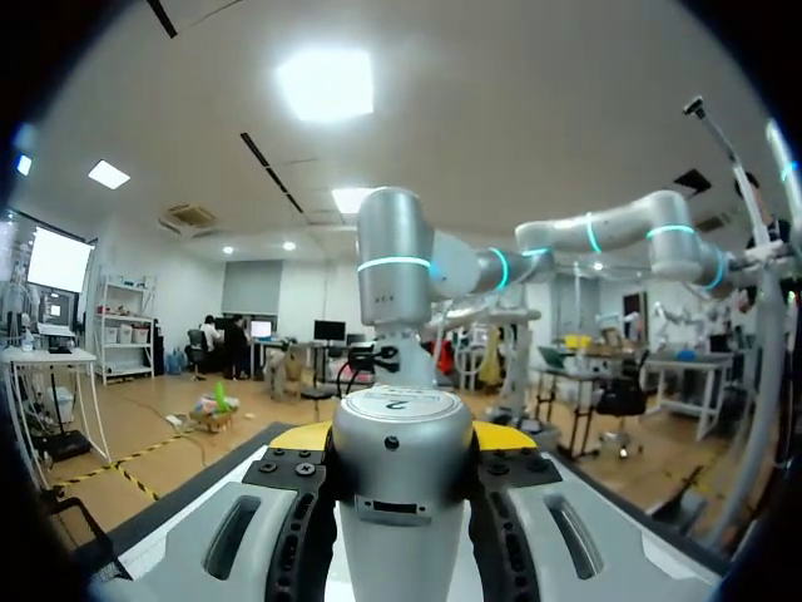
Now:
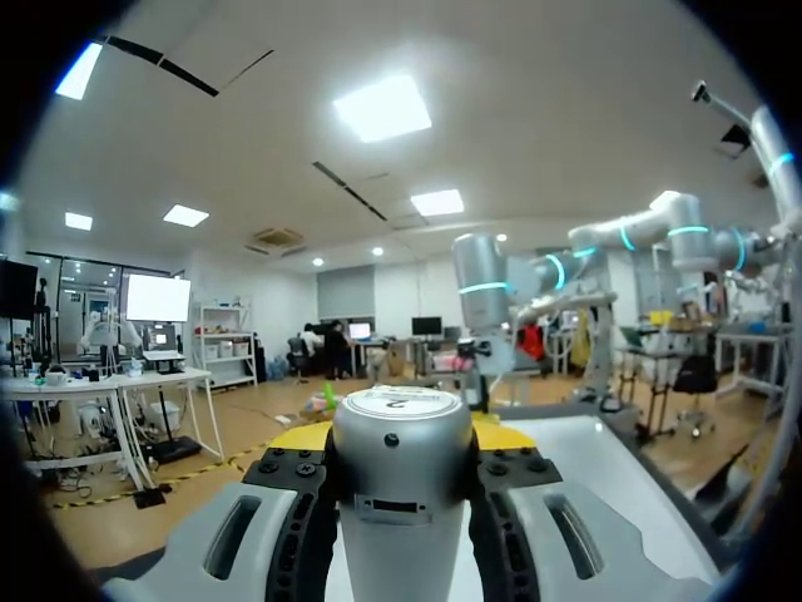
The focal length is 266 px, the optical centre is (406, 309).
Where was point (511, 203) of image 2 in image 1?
[436, 213]
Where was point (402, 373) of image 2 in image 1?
[301, 378]
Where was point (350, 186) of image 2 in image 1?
[272, 167]
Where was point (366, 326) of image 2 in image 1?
[268, 325]
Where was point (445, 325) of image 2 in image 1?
[348, 331]
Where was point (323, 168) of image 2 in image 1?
[250, 142]
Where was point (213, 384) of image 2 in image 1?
[110, 372]
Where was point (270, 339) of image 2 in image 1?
[170, 328]
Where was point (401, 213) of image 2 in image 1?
[319, 207]
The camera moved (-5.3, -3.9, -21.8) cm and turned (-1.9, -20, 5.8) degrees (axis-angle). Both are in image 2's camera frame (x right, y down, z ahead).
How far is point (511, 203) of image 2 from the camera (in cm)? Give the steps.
Same point in image 1: (436, 213)
Lens distortion: too large to triangulate
Estimated depth ≈ 325.7 cm
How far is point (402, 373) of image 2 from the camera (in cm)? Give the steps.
Same point in image 1: (301, 378)
Lens distortion: too large to triangulate
Estimated depth ≈ 386.3 cm
